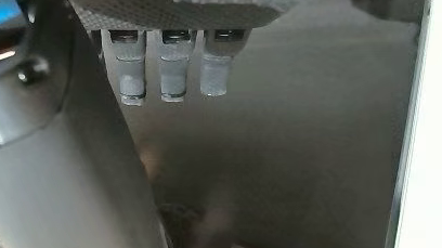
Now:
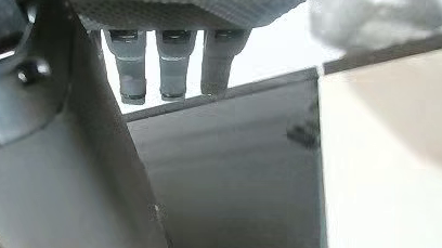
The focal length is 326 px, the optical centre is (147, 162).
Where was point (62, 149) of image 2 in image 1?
on the gripper
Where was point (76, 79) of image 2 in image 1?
on the gripper
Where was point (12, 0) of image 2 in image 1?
on the gripper
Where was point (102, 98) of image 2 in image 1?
on the gripper
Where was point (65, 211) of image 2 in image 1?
moved
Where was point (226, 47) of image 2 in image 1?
on the gripper
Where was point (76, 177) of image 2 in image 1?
on the gripper
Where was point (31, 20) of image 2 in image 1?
on the gripper
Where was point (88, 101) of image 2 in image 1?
on the gripper
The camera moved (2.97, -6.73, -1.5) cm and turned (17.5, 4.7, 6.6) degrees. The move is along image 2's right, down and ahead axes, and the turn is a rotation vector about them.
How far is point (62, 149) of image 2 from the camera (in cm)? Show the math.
Match in image 1: it moves with the camera, so can't triangulate
Estimated depth ≈ 6.2 cm
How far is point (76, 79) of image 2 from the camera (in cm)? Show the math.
Match in image 1: it moves with the camera, so can't triangulate
Estimated depth ≈ 6.2 cm
